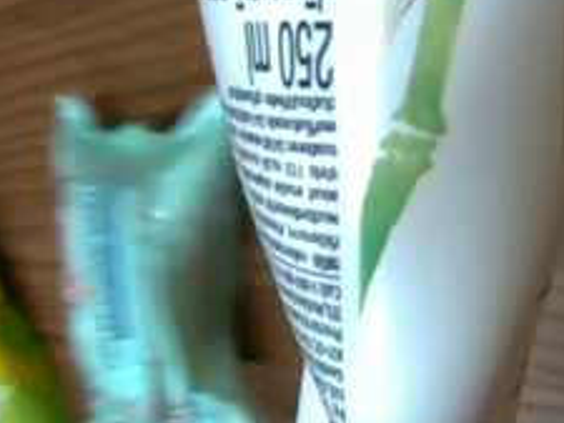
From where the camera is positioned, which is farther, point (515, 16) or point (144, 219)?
point (144, 219)

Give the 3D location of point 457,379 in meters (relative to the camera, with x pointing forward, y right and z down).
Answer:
(0.072, 0.016, 0.015)

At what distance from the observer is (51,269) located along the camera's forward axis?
1.111ft

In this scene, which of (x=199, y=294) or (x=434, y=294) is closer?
(x=434, y=294)

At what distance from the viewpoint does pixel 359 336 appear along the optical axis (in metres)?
0.07

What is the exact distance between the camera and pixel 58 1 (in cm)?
30.5

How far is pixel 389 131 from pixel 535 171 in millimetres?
14

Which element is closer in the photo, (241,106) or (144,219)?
(241,106)

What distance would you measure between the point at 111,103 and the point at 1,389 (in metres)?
0.12

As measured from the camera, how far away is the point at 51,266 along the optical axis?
1.109 feet

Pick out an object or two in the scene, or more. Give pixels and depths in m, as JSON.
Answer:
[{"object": "white tube", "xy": [394, 101], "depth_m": 0.066}]

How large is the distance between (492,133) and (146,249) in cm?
19.0

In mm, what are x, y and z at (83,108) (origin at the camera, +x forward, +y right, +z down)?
(289, -66, -35)

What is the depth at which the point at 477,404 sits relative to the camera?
7.4 cm

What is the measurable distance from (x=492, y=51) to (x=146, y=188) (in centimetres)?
19.2

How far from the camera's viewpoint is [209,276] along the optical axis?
266mm

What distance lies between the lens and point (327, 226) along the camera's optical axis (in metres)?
0.07

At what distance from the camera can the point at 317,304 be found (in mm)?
74
